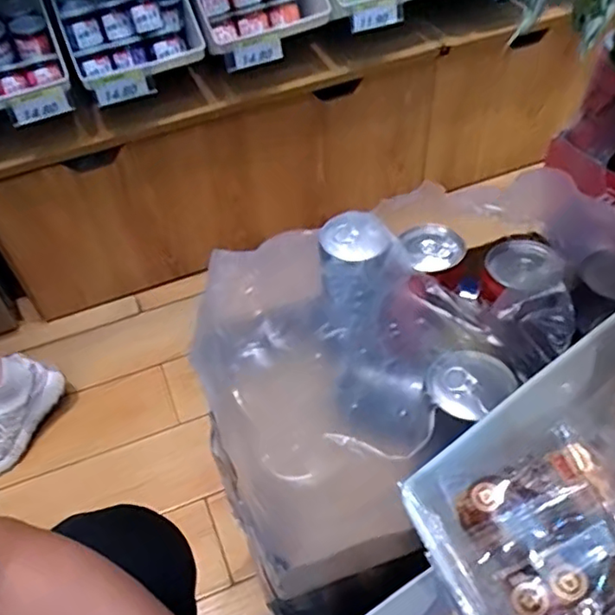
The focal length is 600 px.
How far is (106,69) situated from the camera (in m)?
0.940

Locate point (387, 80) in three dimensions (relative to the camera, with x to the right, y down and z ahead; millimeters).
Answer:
(152, -433, 1181)

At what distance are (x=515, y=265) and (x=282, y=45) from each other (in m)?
0.728

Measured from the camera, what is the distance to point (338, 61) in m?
1.098

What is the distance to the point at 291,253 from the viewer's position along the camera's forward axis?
46.3 cm

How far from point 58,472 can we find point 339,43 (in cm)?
88.8

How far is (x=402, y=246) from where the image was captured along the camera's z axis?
463mm

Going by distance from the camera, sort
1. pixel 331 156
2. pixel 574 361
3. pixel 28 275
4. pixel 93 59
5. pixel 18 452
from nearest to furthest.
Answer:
1. pixel 574 361
2. pixel 93 59
3. pixel 18 452
4. pixel 28 275
5. pixel 331 156

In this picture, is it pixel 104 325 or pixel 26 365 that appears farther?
pixel 104 325

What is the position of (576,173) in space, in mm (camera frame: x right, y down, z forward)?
(233, -116, 544)

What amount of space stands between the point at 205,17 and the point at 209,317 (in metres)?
0.731

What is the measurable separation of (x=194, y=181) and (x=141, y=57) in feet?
0.797

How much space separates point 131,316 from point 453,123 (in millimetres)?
811

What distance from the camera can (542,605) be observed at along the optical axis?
20.0 cm

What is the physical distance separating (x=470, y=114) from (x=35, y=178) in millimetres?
906

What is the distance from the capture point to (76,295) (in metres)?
1.220

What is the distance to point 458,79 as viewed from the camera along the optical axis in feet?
4.139

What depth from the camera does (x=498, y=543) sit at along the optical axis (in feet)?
0.695

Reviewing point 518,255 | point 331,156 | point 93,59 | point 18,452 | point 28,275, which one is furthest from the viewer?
point 331,156

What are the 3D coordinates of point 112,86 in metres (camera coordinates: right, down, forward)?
(-0.308, -0.349, 0.951)

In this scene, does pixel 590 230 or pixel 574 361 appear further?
pixel 590 230

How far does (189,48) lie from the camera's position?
3.257ft

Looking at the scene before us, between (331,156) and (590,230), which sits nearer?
(590,230)
